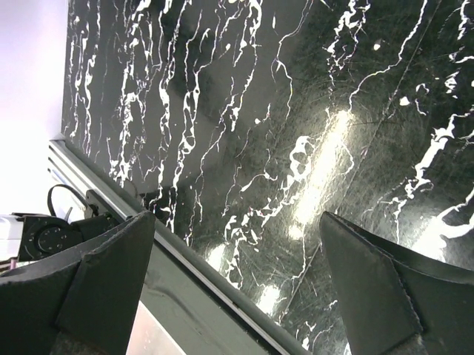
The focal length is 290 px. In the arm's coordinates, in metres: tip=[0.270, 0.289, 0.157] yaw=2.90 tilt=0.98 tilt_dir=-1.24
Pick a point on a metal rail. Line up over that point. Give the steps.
Metal rail: at (192, 259)
Spot straight below the gripper: (338, 190)
Offset right in the image ≈ -0.203 m
Offset up in the image ≈ -0.112 m
Image right, in the arm's axes = (cos(yaw), sin(yaw)) = (cos(2.90), sin(2.90)) = (-0.971, 0.239)
Image up, in the arm's axes = (-sin(yaw), cos(yaw)) = (-0.239, -0.971)
Move = offset right · image right + offset up · image up = -0.203 · (-0.971, 0.239) + (-0.112) · (-0.239, -0.971) = (0.224, 0.060) m
Goal = tip + move = (0.270, 0.289) + (0.224, 0.060) = (0.494, 0.349) m
Length of the move = √(0.224² + 0.060²) = 0.232 m
Already lined up (within 0.02 m)? 0.232 ≥ 0.02, so no
